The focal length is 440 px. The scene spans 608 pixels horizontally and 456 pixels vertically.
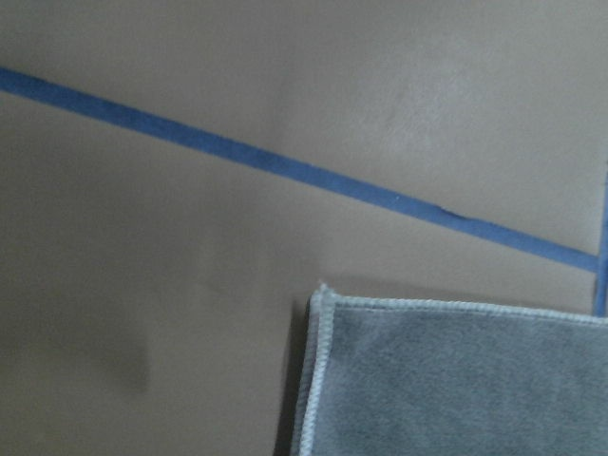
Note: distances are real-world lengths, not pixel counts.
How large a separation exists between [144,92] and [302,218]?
3.60 inches

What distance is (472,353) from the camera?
22.2cm

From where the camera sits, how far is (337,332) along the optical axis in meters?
0.204

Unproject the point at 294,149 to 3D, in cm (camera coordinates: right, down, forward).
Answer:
(-0.5, -3.9, 21.4)

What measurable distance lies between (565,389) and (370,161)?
16.0cm

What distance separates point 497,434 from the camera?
22.2cm

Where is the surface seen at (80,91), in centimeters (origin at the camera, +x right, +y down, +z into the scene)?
(-9.7, -6.0, 19.1)

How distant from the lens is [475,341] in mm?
223

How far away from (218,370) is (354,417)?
2.65 inches

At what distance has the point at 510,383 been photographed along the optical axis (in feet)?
0.743

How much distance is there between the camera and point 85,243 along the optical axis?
0.186 metres

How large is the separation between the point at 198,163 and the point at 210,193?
15 millimetres

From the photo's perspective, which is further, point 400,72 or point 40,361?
point 400,72

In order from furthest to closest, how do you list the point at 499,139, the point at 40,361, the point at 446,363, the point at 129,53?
the point at 499,139
the point at 446,363
the point at 129,53
the point at 40,361

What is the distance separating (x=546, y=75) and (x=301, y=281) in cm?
19.1

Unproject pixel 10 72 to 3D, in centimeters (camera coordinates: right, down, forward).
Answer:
(-12.4, -6.7, 18.5)

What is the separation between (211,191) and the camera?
201mm

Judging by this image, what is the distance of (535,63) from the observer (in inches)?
10.15

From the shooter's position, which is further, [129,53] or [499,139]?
[499,139]

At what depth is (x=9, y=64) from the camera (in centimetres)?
18.5

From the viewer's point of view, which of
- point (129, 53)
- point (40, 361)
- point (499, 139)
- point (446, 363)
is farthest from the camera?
point (499, 139)

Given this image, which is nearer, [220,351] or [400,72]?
[220,351]

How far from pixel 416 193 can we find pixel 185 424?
15.4 cm
